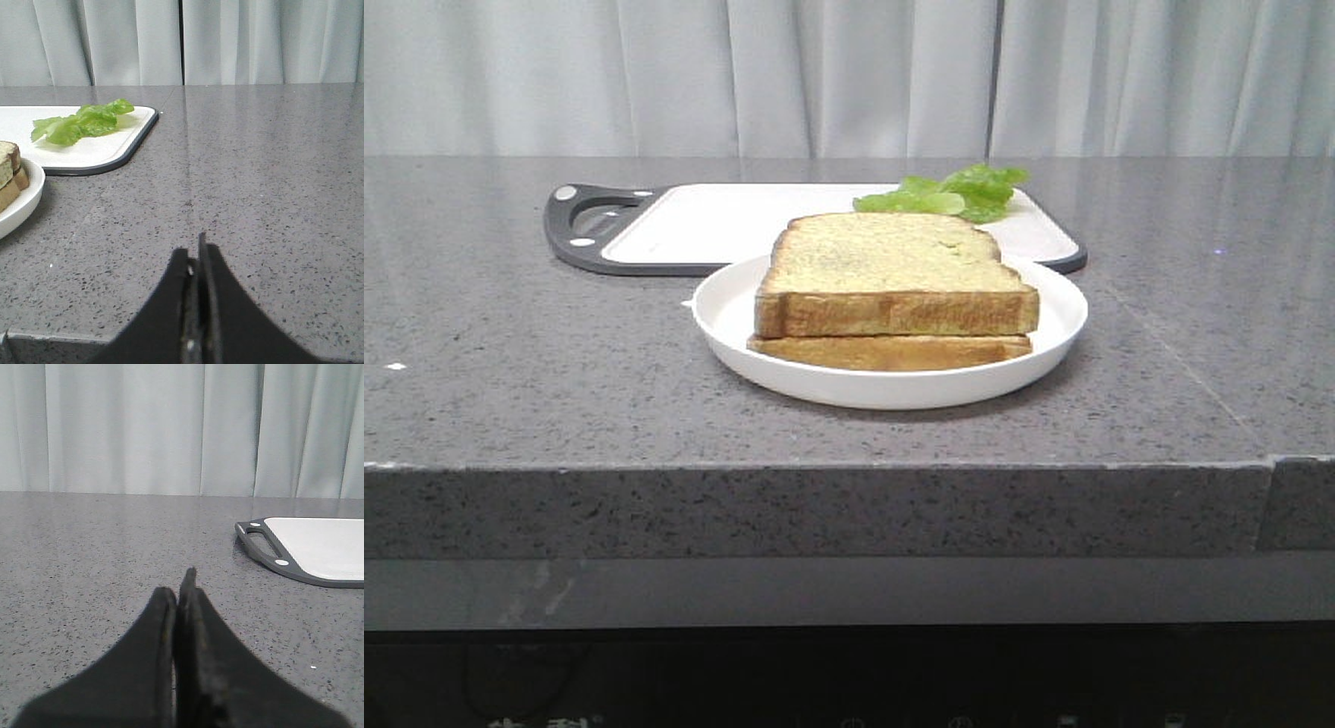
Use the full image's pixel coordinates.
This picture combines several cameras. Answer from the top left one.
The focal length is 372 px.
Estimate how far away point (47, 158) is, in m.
0.416
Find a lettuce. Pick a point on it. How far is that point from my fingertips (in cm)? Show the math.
Where the fingertips would meet: pixel (199, 275), depth ≈ 11.7 cm
Lettuce: pixel (82, 124), depth ≈ 48.6 cm
Ahead = object depth - fingertip depth = 48.6 - 11.7 = 36.9 cm
Right of the fingertips ≈ -14.2 cm
Down from the fingertips ≈ -9.6 cm
Straight-line distance = √(ahead² + right² + down²) = √(36.9² + (-14.2)² + (-9.6)²) = 40.7 cm
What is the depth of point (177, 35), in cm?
70.6
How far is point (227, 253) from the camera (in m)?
0.260
